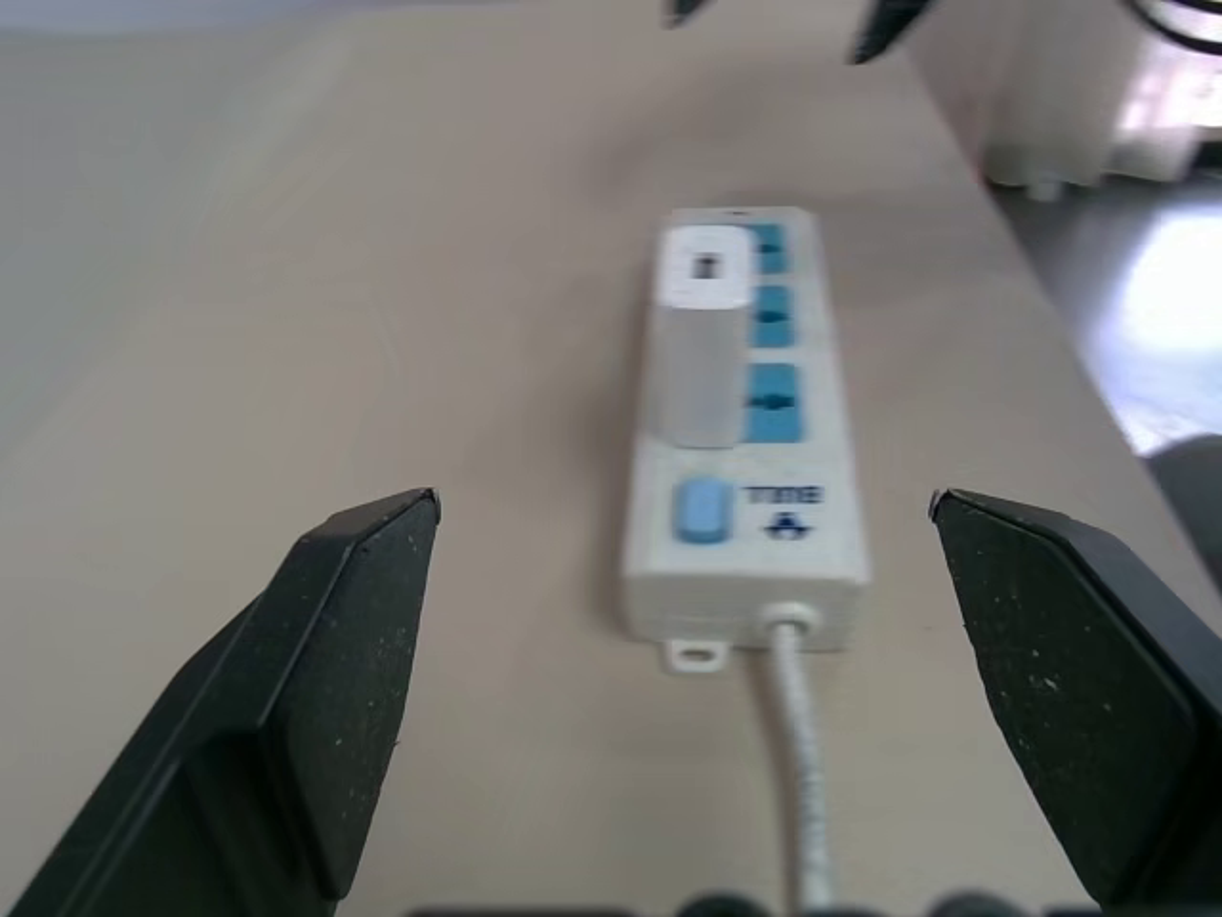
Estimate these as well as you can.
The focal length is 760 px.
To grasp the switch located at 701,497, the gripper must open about 1.3 cm.
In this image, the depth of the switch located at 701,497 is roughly 18.4 cm.
